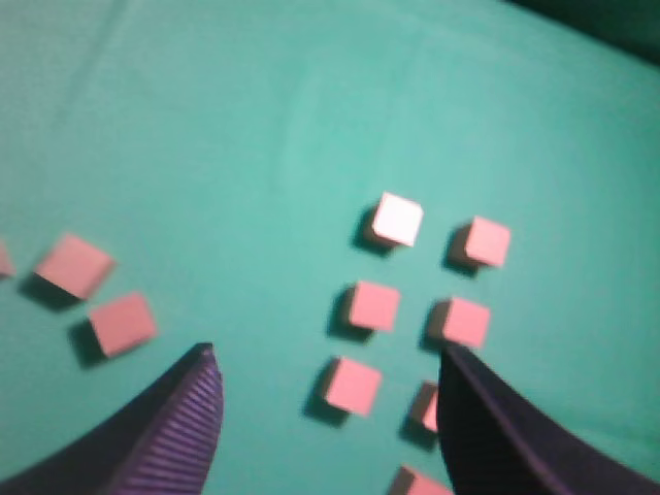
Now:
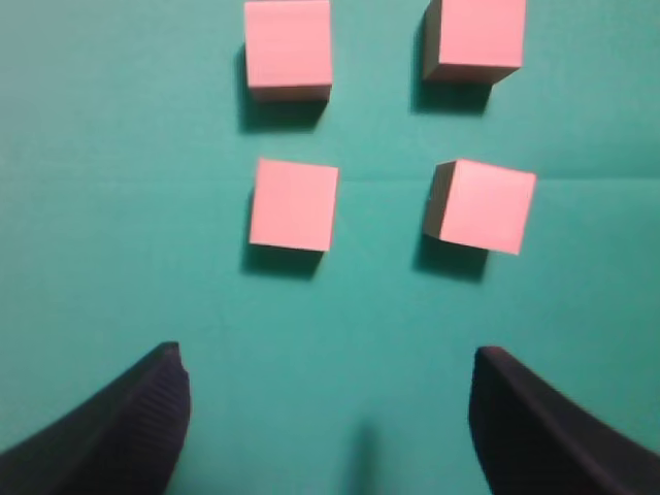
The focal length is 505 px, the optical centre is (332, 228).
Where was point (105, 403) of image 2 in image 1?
on the gripper
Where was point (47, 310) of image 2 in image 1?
hidden
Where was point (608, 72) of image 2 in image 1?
[505, 323]
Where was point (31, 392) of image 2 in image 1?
hidden
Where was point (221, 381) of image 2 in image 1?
[250, 463]
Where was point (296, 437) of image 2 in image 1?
out of view
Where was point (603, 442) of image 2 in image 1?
on the gripper
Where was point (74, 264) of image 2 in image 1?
hidden
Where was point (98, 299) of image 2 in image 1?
hidden
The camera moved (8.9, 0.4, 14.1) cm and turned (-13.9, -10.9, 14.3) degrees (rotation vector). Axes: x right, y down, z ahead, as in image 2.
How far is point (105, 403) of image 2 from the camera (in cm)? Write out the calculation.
Match in image 1: it moves with the camera, so can't triangulate
Depth ≈ 8.8 cm
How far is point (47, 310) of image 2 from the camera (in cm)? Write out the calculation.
Match in image 1: hidden, so can't triangulate
Depth ≈ 21.1 cm
